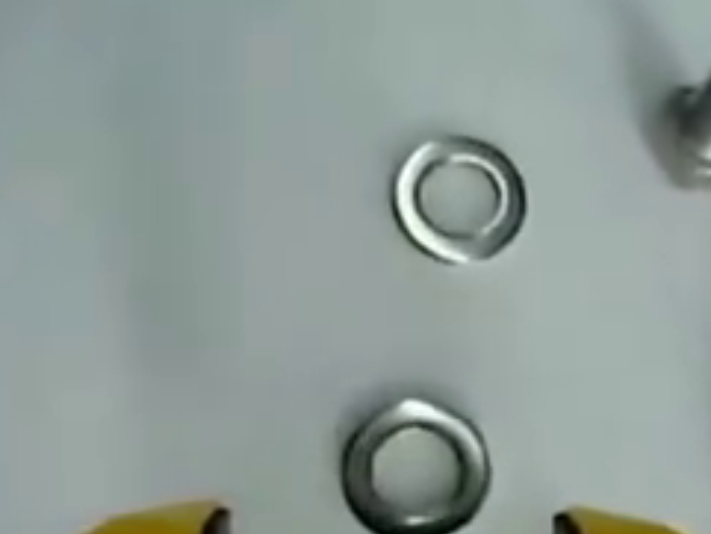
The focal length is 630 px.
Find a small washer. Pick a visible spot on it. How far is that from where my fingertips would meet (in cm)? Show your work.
Where the fingertips would meet: pixel (383, 530), depth ≈ 12.5 cm
Small washer: pixel (441, 154), depth ≈ 16.9 cm
Forward = object depth - fingertip depth = 16.9 - 12.5 = 4.4 cm
Right of the fingertips ≈ 1.7 cm
Down from the fingertips ≈ -8.6 cm
Distance = √(forward² + right² + down²) = √(4.4² + 1.7² + (-8.6)²) = 9.8 cm
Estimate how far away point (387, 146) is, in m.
0.171
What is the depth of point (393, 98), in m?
0.176
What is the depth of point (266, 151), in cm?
17.1
